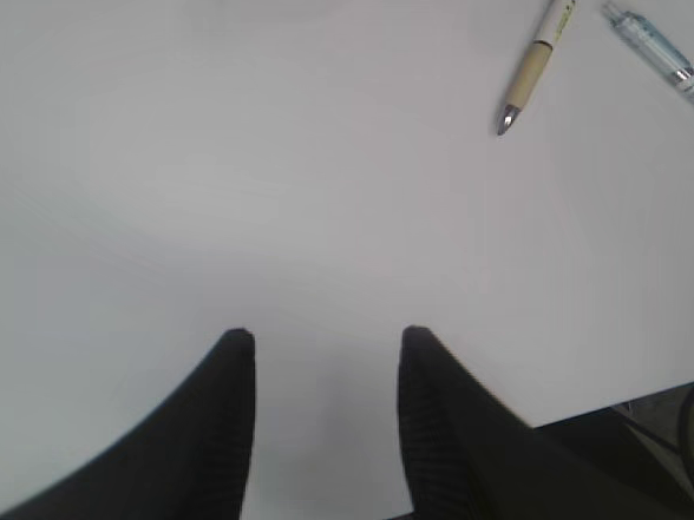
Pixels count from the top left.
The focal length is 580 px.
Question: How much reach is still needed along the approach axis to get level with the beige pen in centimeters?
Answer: About 21.5 cm.

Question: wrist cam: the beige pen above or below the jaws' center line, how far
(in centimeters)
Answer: Roughly 1.8 cm up.

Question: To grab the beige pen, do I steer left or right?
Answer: Right, that's it.

